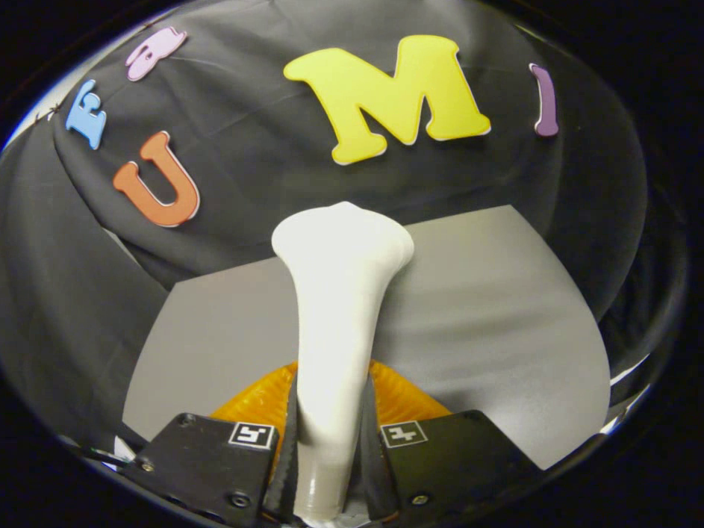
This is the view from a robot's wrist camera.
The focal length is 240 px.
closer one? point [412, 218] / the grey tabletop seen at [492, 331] The grey tabletop seen at [492, 331]
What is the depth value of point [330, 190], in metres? 0.521 m
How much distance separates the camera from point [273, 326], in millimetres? 221 mm
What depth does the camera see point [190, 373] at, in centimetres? 18.9 cm
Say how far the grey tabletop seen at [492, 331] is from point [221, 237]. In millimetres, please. 641 mm
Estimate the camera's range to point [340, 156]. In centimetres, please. 45.9 cm
